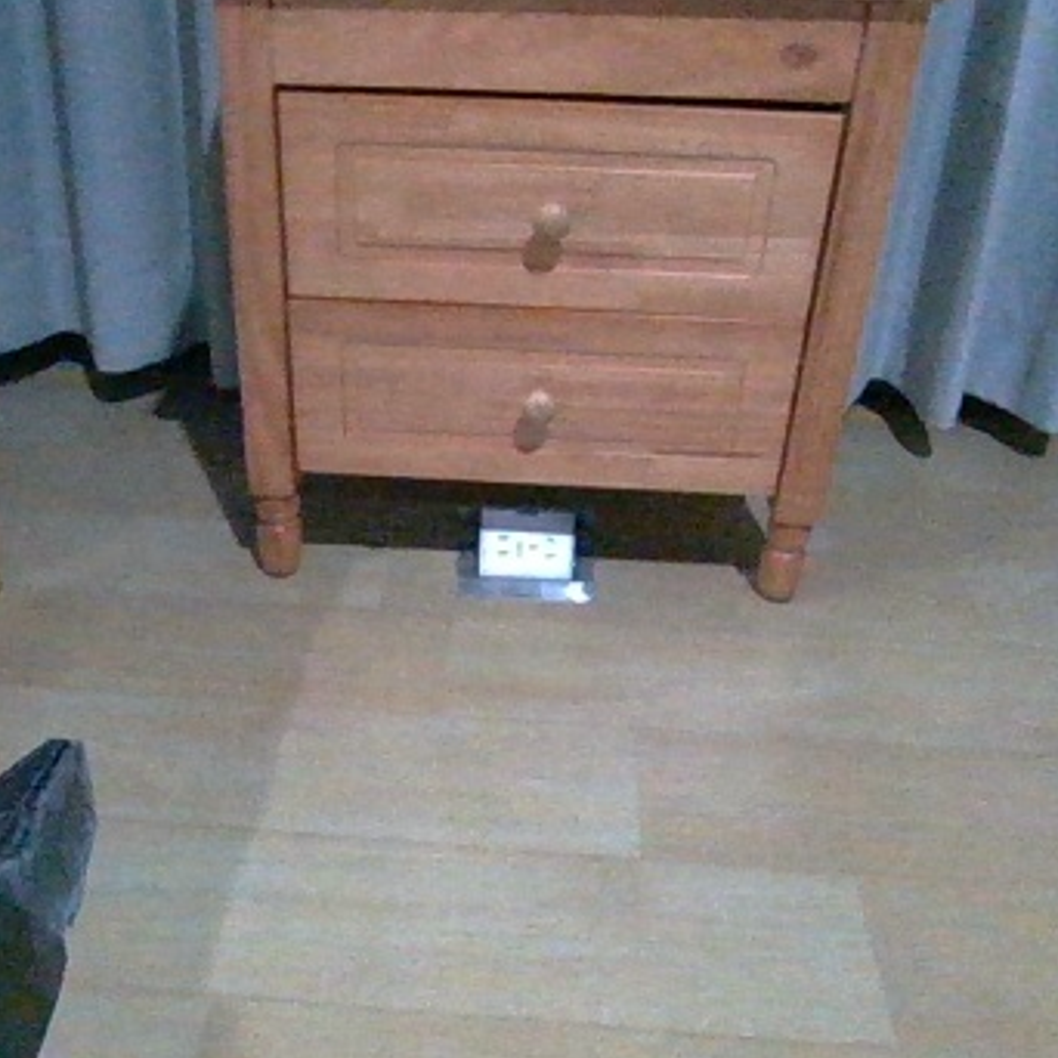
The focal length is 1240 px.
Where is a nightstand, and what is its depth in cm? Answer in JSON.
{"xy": [561, 165], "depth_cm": 84.3}
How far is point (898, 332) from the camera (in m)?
1.255
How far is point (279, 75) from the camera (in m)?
0.809
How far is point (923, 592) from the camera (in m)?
1.040
